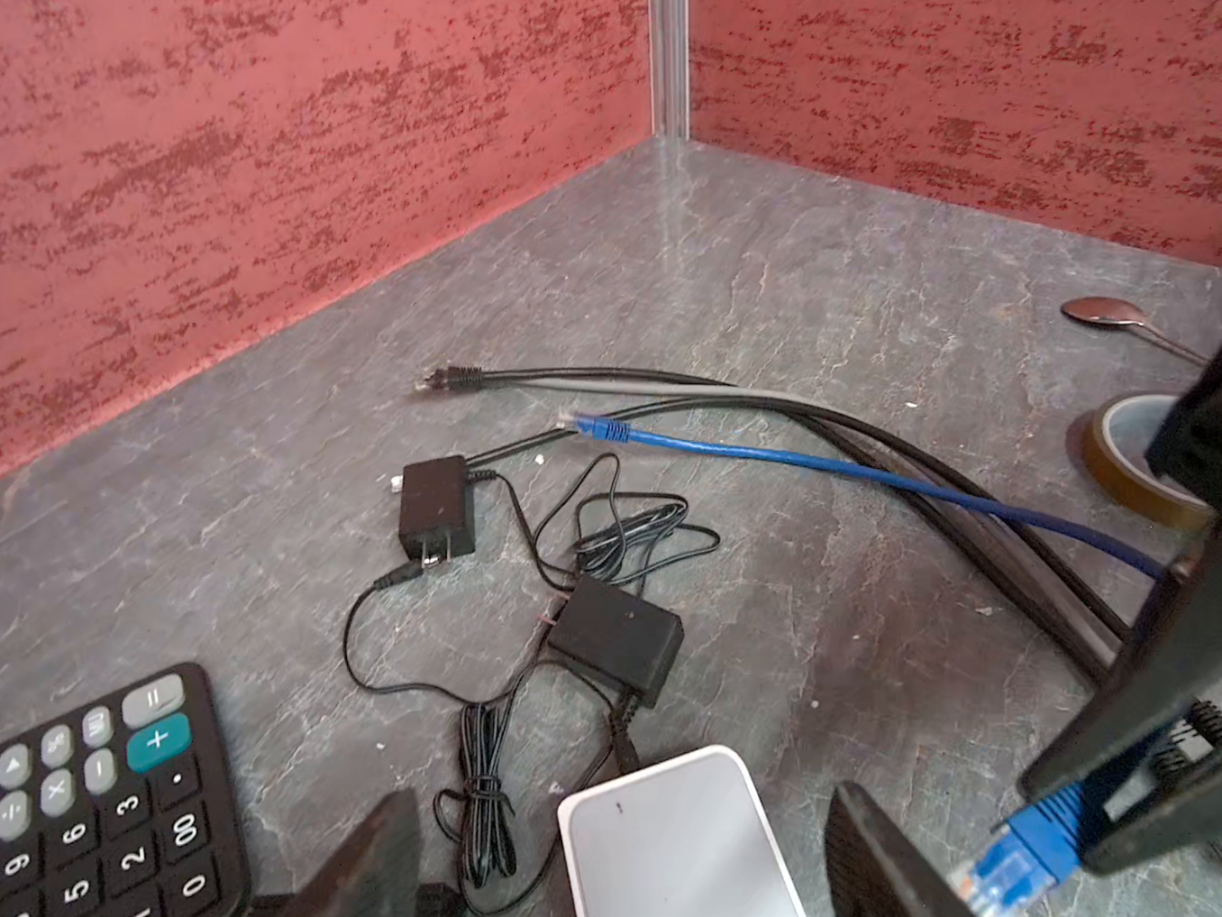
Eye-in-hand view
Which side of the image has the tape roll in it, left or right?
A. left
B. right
B.

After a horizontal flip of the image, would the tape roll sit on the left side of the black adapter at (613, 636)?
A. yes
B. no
A.

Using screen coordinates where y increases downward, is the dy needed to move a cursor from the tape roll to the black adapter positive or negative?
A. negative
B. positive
B.

